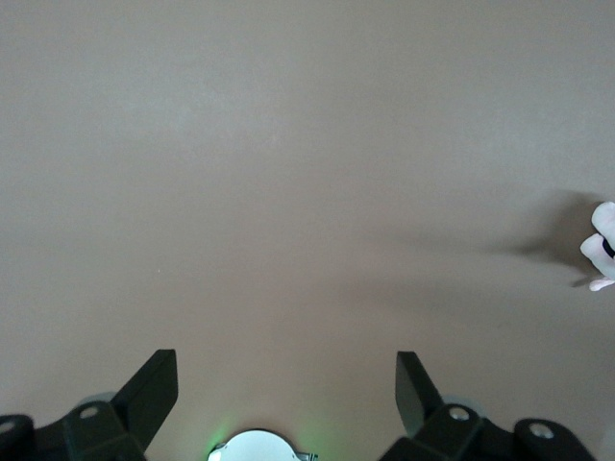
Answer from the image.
(1) what is distance of the puppy plush at (601,247) to the camera
(in mm) Tell me briefly.
Solution: The distance from the camera to the puppy plush at (601,247) is 553 millimetres.
(2) At what distance from the camera does the spot at pixel (45,57) appear, in mm? Tell me briefly.
Solution: In camera coordinates, the spot at pixel (45,57) has a depth of 557 millimetres.
(3) Depth reading at the spot at pixel (68,49), in mm? Tell me briefly.
Solution: Looking through the camera, the spot at pixel (68,49) is about 554 millimetres away.
